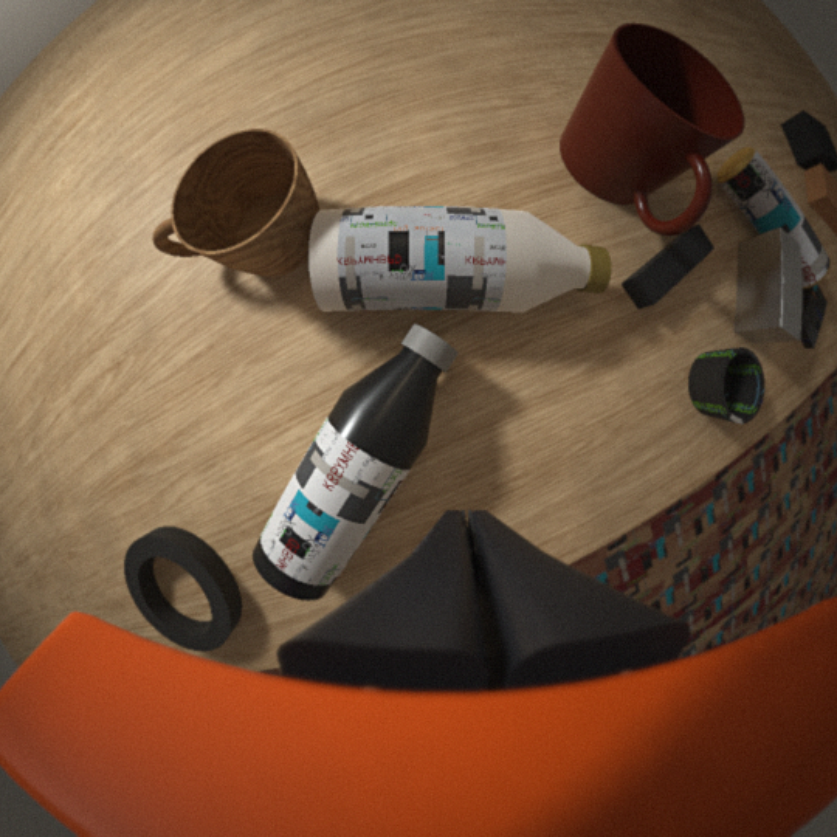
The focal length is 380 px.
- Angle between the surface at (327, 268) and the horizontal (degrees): 27 degrees
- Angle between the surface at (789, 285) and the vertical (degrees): 88 degrees
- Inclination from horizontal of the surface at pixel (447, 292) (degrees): 56 degrees
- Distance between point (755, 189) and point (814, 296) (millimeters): 141 millimeters
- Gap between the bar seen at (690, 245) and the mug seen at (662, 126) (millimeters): 19 millimeters
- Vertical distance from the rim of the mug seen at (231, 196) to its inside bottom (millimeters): 72 millimeters
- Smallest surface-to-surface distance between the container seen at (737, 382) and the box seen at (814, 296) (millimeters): 117 millimeters
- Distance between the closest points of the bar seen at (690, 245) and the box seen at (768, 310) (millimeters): 49 millimeters
